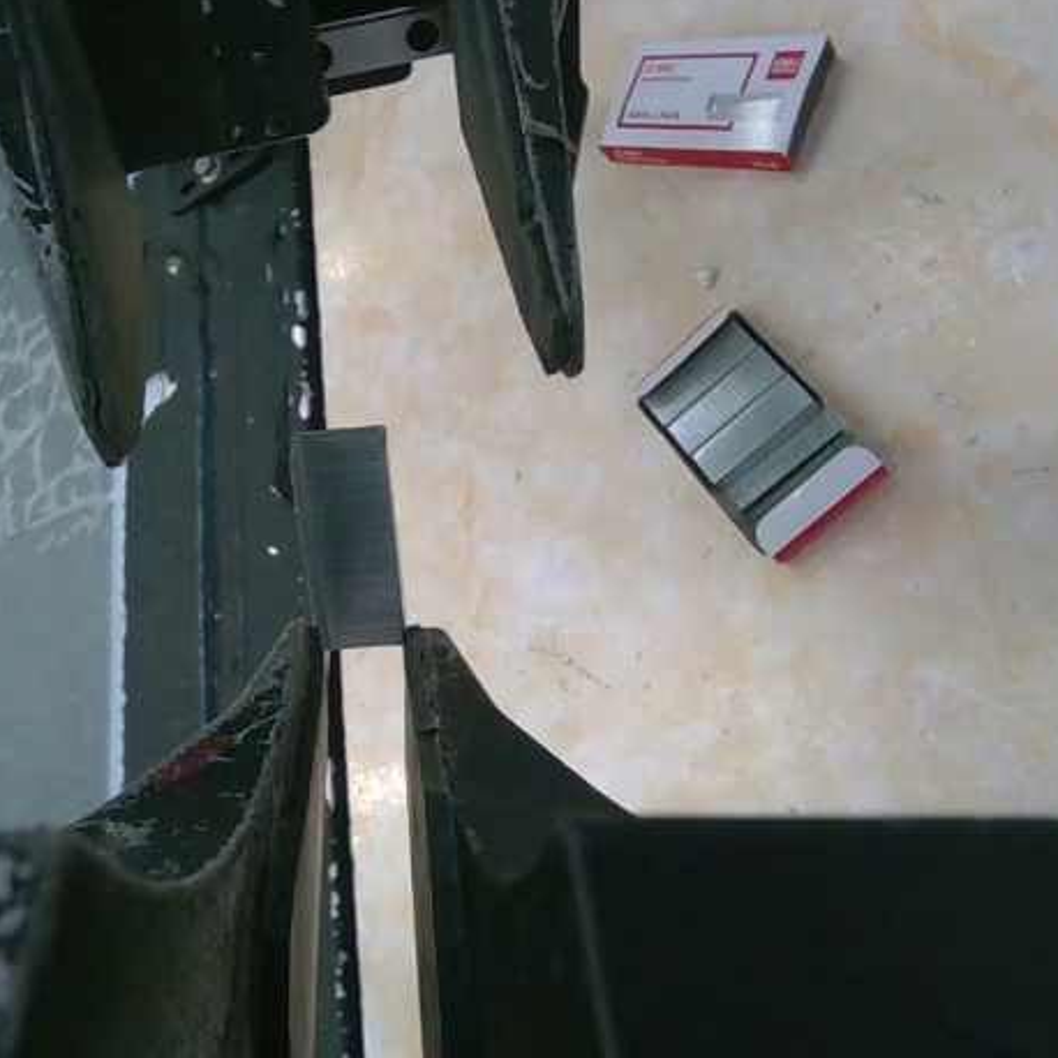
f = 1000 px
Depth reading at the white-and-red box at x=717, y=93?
Around 318 mm.
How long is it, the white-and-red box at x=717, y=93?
Around 67 mm.
